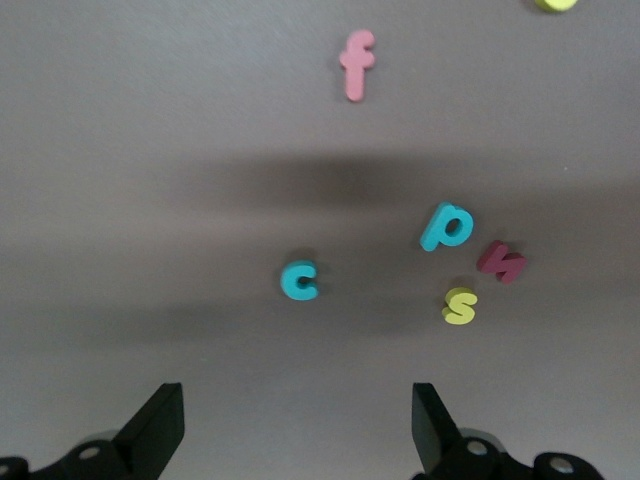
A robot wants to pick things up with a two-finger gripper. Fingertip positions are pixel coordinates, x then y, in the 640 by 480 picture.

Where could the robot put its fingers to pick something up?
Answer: [[427, 302], [488, 304]]

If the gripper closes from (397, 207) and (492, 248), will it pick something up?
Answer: No

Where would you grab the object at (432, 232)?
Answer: [[414, 214], [477, 244]]

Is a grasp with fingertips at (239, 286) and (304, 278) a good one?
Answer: No

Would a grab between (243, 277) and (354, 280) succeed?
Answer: Yes

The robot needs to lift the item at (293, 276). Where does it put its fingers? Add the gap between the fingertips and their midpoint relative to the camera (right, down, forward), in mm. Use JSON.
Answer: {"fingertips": [[264, 280], [333, 278]], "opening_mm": 43, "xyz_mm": [-15, 22, 244]}

